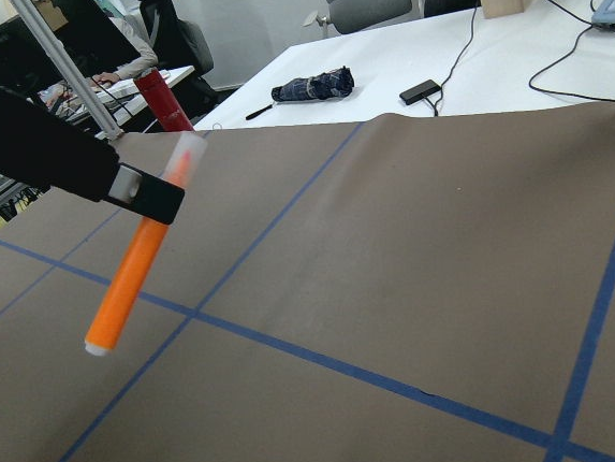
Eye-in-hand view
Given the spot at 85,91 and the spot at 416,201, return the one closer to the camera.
the spot at 416,201
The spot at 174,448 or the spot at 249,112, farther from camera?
the spot at 249,112
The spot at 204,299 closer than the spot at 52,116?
no
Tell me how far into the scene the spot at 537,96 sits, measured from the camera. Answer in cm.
82.1 cm
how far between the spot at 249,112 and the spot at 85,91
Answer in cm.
41.0 cm
